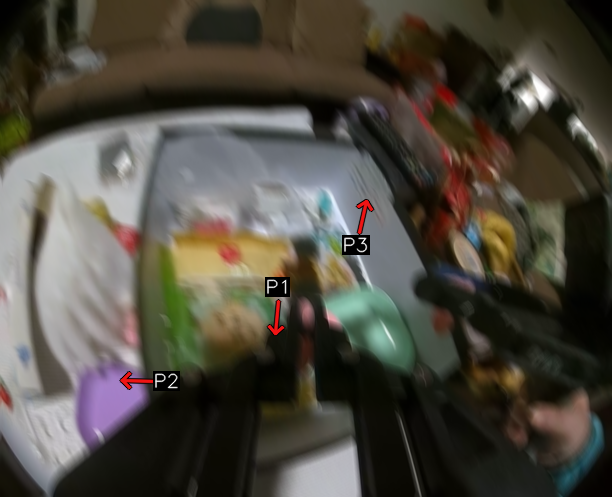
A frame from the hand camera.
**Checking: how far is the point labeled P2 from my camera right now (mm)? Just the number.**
167

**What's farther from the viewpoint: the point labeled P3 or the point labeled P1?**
point labeled P3

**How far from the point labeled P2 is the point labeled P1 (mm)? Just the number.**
225

